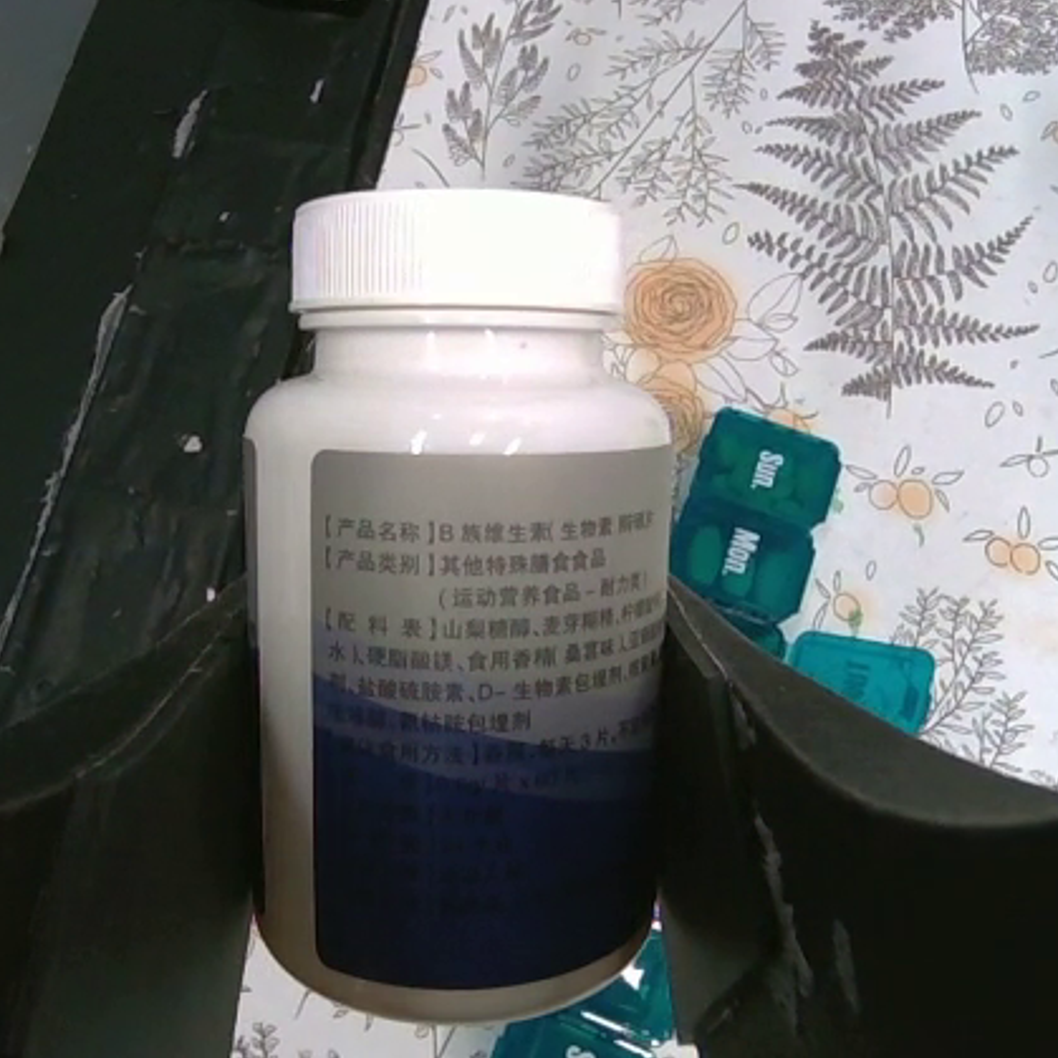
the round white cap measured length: 3.5 centimeters
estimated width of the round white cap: 1.2 centimeters
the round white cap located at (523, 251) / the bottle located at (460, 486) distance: 2.5 centimeters
